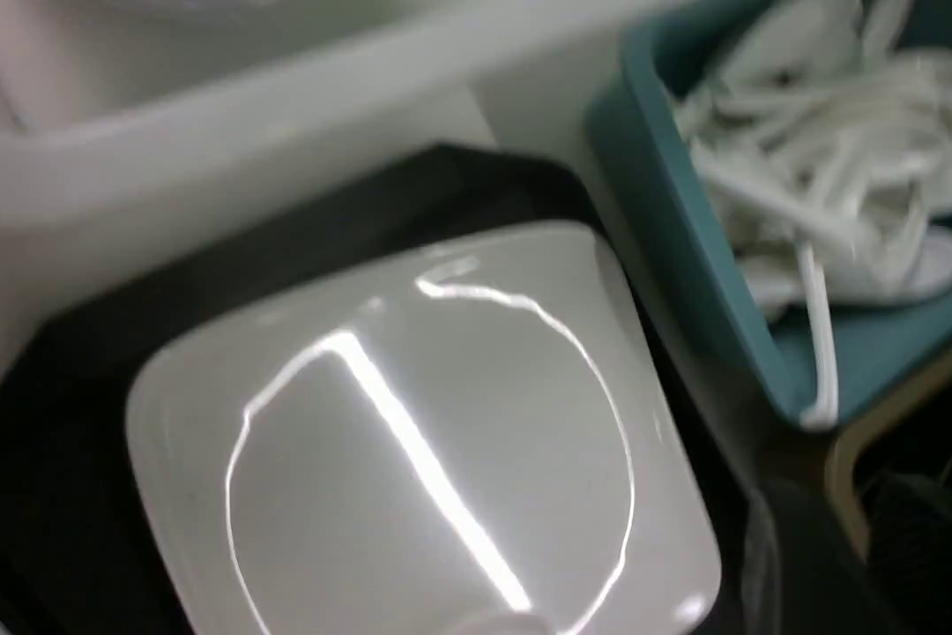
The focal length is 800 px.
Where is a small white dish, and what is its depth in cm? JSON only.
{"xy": [409, 457], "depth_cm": 36.6}
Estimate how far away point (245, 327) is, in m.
0.324
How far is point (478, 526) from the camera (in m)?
0.381
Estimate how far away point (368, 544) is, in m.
0.357
